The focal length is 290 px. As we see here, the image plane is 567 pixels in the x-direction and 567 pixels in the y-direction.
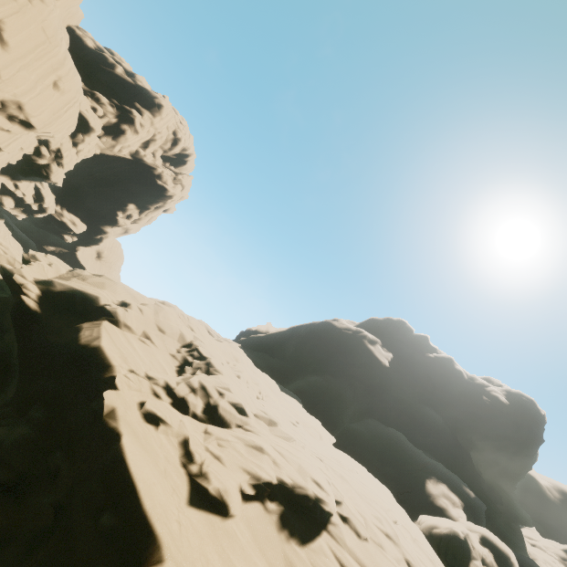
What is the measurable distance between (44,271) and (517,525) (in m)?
59.9

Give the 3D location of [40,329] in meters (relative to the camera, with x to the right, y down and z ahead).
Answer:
(-10.48, 1.98, 12.50)

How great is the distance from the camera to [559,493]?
7173 cm

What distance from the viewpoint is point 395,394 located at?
45.3 m

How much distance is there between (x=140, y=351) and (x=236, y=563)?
9.21 meters

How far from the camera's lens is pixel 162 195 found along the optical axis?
202 feet

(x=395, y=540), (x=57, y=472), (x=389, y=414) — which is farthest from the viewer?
(x=389, y=414)

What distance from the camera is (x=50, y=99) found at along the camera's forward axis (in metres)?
30.0

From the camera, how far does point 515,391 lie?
169 ft

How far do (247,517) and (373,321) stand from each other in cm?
5452

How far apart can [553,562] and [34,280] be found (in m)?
76.9

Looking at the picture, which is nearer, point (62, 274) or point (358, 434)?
point (62, 274)

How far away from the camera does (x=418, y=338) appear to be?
60.9 meters

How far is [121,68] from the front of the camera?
153 feet

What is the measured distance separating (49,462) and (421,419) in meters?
47.3

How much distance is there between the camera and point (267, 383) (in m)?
27.6

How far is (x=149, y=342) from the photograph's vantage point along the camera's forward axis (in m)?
15.0

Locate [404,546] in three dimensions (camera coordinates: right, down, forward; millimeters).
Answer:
(5244, 11372, 12693)

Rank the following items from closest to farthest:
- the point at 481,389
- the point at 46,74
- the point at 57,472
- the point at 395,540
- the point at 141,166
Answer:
1. the point at 57,472
2. the point at 395,540
3. the point at 46,74
4. the point at 481,389
5. the point at 141,166

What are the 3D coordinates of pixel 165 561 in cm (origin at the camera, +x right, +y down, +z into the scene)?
(-250, 590, 618)

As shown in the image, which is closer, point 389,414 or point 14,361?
point 14,361

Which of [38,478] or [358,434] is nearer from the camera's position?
[38,478]

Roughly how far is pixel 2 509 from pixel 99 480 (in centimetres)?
287
